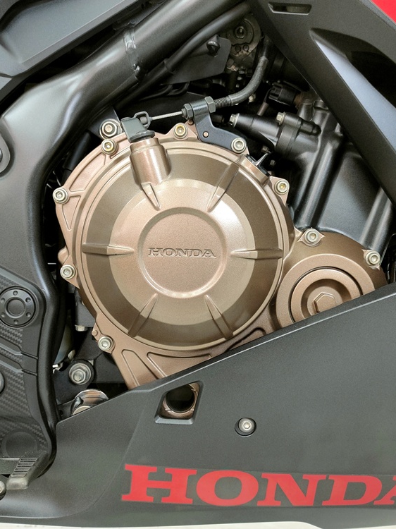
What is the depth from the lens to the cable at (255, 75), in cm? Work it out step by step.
Edges: (271, 43), (216, 110)
Physical size across the line of sight ~ 7.8 cm
Size in the image = sqrt((271 - 216)**2 + (110 - 43)**2) = 87 px
Focal length ~ 650 px
Depth = focal length * physical size / size in the image = 650 * 7.8 / 87 = 58.3 cm
